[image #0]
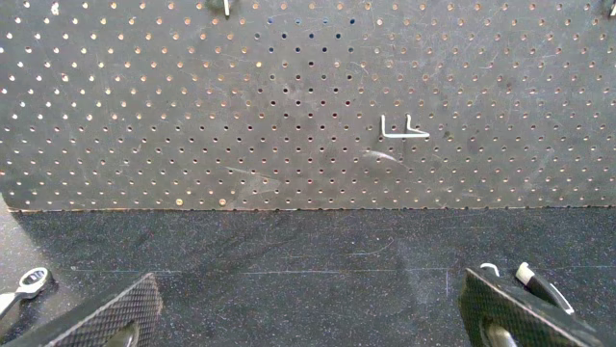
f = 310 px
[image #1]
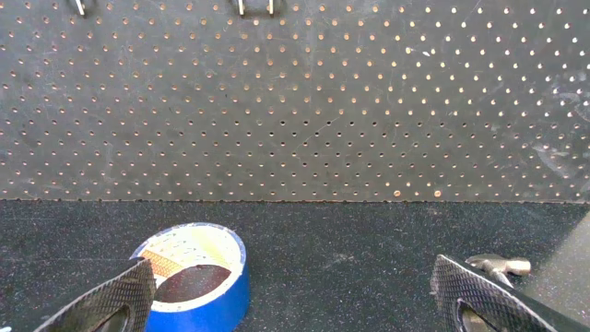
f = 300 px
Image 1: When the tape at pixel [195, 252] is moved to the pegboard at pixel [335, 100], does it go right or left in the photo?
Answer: Right.
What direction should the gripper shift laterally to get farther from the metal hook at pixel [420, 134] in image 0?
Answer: Left.
